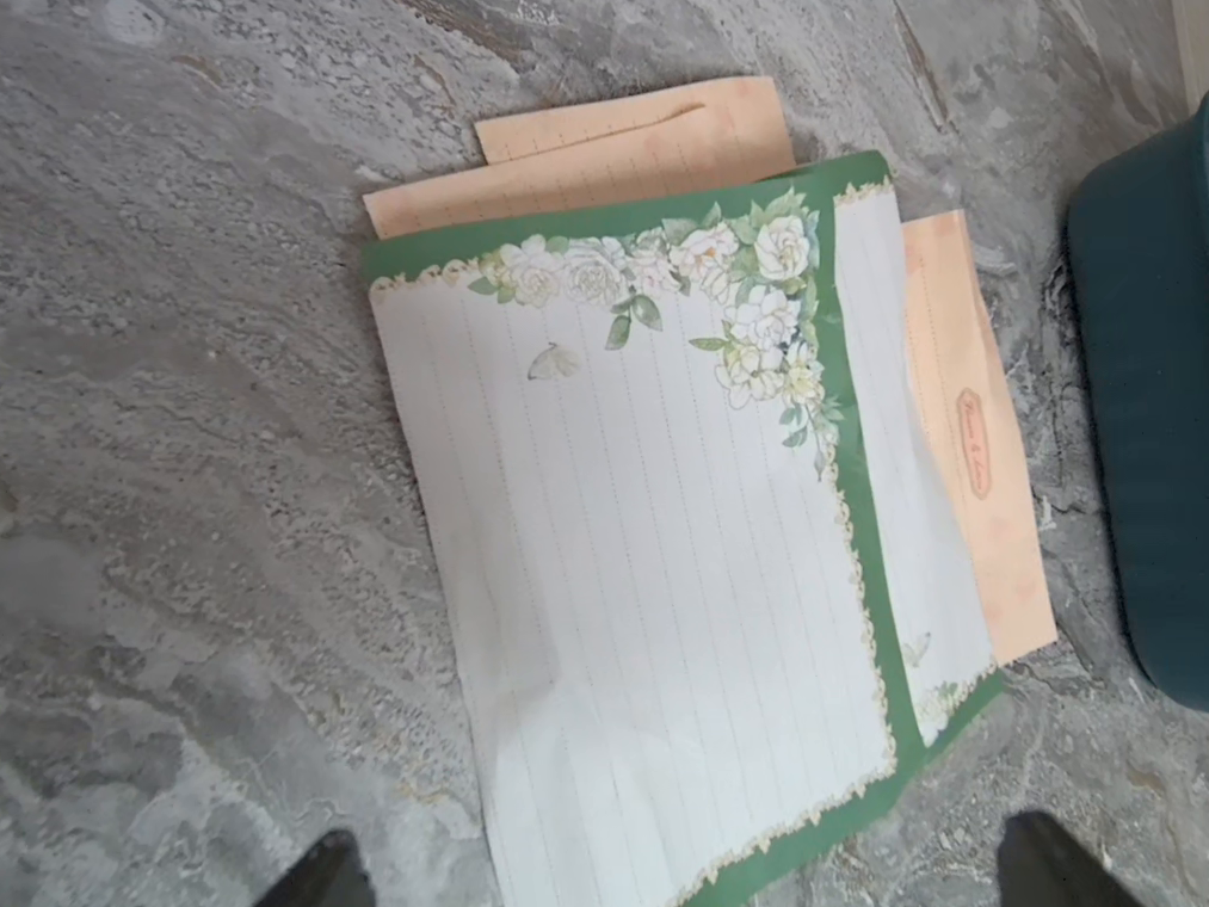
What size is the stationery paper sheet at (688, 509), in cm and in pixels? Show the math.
Physical span ≈ 16.6 cm
Endpoints: (624, 205), (768, 880)
Span in pixels = √((768 − 624)² + (880 − 205)²) = 690 px
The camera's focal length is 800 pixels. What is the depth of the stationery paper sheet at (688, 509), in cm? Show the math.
Distance from the camera = focal length × physical span ÷ span in pixels = 800 × 16.6 ÷ 690 = 19.2 cm
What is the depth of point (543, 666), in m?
0.18
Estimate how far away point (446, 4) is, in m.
0.21
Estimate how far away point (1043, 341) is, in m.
0.33
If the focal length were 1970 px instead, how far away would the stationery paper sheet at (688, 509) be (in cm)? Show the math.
Distance from the camera = focal length × physical span ÷ span in pixels = 1970 × 16.6 ÷ 690 = 47.4 cm
